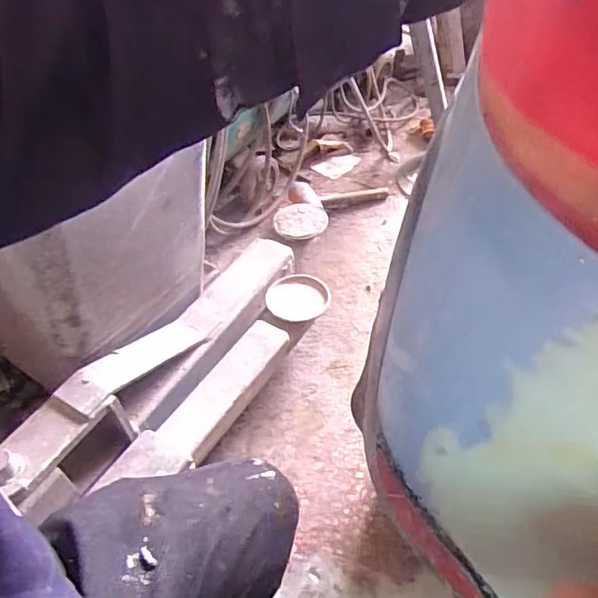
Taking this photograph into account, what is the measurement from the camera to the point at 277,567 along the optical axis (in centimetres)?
63.4

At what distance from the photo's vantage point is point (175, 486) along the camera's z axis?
645 mm

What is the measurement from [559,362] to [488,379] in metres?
0.060

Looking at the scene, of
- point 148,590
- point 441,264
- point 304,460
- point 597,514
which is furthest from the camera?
point 304,460

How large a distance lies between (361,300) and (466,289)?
0.846 meters

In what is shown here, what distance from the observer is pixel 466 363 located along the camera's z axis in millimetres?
421

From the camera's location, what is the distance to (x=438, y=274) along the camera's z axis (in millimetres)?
461

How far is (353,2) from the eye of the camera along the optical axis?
0.758 ft

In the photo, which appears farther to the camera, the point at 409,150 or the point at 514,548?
the point at 409,150

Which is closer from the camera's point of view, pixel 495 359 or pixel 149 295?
pixel 495 359

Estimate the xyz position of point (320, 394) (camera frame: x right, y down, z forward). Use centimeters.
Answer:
(4.4, 19.3, 110.2)

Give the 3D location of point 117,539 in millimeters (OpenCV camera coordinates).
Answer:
(-187, 247, 562)

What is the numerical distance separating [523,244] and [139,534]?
478 mm

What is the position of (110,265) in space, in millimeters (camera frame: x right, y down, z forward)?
(-288, -51, 833)

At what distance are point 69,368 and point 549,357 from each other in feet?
2.560

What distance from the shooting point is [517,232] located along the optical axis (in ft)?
1.195

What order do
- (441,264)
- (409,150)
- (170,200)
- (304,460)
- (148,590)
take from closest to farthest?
(441,264) → (148,590) → (170,200) → (304,460) → (409,150)

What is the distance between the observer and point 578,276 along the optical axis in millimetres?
329

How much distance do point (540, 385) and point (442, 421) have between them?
0.328ft

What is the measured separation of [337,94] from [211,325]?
103.0 cm

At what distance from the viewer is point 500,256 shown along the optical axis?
0.383 meters

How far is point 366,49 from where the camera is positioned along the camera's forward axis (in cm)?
24.7
